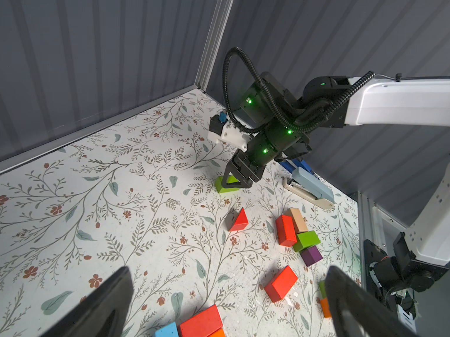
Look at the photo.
[request] In the picture from the camera on the wrist, what's the up/down difference between the small red wooden block at (205,323) and the gripper's direction line? Measure in inches.
[reply] To bring the jaws onto the small red wooden block at (205,323) vertically in the wrist view, the gripper should travel 9.1 inches down.
[request] Relative to the gripper, how far over to the left or right is the small red wooden block at (205,323)? Measure in inches.
[reply] Compared with the fingertips, the small red wooden block at (205,323) sits off to the side by 1.3 inches to the left.
[request] If the gripper moves 2 inches in the direction it points, is it still short of the small red wooden block at (205,323), or not? Answer yes or no.
[reply] yes
